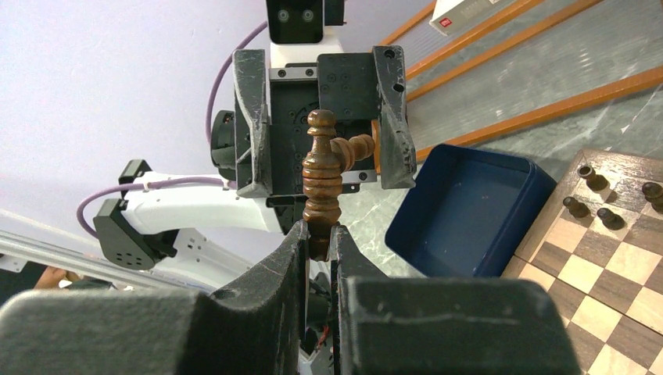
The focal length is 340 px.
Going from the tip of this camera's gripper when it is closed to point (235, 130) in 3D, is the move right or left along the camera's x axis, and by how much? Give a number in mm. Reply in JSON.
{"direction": "left", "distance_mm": 65}

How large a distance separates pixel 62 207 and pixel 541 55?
972 millimetres

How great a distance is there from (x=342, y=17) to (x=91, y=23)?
2.052 ft

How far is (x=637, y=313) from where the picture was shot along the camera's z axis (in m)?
0.279

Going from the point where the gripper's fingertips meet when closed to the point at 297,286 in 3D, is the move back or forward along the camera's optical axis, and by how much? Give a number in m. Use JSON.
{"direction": "back", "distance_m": 0.049}

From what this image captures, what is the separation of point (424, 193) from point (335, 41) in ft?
1.120

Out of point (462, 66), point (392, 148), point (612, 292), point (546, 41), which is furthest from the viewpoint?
point (462, 66)

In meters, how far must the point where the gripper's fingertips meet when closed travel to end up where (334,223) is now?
0.009

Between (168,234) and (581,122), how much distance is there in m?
0.539

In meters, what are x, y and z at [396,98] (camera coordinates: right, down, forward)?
(0.036, -0.054, 0.207)

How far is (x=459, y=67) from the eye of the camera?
0.665 meters

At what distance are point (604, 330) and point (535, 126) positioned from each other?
278mm

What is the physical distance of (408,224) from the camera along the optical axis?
0.552 meters

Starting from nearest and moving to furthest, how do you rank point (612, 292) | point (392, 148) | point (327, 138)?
1. point (327, 138)
2. point (392, 148)
3. point (612, 292)

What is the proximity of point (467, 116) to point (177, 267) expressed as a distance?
52.1 cm

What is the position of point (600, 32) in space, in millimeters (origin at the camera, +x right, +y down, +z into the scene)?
(352, -206, 450)

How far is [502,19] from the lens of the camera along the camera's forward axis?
382mm

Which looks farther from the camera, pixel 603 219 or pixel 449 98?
pixel 449 98

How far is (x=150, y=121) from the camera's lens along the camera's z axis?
71.5cm

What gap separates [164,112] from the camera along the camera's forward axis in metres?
0.715

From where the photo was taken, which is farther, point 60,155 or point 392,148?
point 60,155

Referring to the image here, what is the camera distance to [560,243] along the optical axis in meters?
0.352

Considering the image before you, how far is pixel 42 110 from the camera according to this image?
66.1cm

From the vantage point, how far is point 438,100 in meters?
0.685

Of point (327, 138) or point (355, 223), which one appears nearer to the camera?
point (327, 138)

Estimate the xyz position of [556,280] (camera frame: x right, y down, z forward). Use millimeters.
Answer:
(222, 96, 340)

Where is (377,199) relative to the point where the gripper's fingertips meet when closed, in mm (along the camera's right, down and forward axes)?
(88, 10, 561)
